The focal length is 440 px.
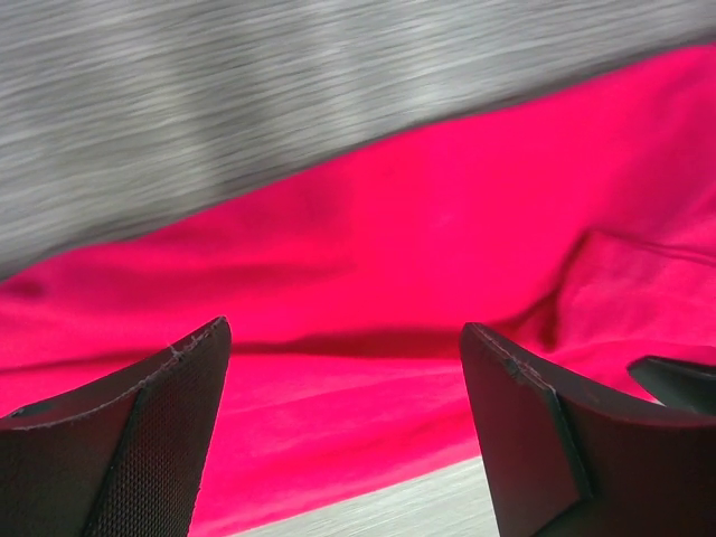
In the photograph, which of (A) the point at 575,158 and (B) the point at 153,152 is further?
(A) the point at 575,158

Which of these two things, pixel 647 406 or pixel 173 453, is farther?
pixel 173 453

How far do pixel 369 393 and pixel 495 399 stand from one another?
0.415 ft

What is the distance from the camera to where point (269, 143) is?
165 mm

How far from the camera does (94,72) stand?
5.64 inches

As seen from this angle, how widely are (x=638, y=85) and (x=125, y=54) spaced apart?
195mm

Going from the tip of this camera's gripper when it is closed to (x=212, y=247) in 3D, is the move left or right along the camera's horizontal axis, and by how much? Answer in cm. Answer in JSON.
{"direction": "left", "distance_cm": 5.4}

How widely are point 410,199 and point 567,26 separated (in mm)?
91

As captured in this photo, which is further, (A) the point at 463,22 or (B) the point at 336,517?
(B) the point at 336,517

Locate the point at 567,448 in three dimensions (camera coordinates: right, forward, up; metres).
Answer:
(0.035, 0.072, -0.029)

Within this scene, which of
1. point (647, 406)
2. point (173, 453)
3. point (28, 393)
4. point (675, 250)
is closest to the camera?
point (647, 406)

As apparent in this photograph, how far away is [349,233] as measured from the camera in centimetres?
18.2

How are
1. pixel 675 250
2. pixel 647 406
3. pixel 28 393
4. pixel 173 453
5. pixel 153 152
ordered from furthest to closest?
pixel 675 250
pixel 28 393
pixel 153 152
pixel 173 453
pixel 647 406

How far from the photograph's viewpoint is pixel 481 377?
11.8 centimetres

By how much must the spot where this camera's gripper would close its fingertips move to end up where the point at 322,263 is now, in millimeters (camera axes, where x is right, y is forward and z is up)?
(-12, 36, 21)

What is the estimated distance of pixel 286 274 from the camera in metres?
0.183

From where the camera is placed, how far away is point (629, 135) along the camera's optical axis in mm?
188

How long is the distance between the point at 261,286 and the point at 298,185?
45 millimetres

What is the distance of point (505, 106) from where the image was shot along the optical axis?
7.06 inches

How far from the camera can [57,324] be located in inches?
6.71

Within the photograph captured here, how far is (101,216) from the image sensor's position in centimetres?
16.3

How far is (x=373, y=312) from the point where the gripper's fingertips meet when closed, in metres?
0.054

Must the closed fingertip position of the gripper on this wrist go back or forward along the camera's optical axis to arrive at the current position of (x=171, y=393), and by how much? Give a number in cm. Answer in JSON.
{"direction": "back", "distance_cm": 5.7}

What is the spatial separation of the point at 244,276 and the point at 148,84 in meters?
0.077

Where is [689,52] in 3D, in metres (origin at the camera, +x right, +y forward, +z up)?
(0.134, 0.177, 0.089)

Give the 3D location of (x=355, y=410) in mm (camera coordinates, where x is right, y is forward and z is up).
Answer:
(-2, 229, -73)
